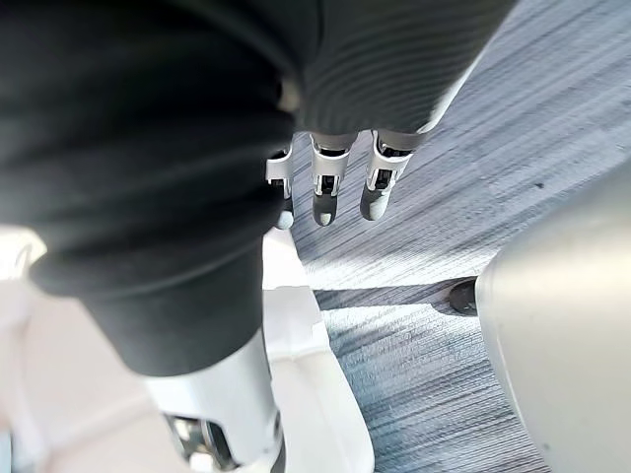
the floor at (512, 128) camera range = 20.2 in.
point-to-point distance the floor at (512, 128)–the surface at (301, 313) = 19.0 in.
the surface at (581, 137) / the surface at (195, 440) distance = 25.6 in.
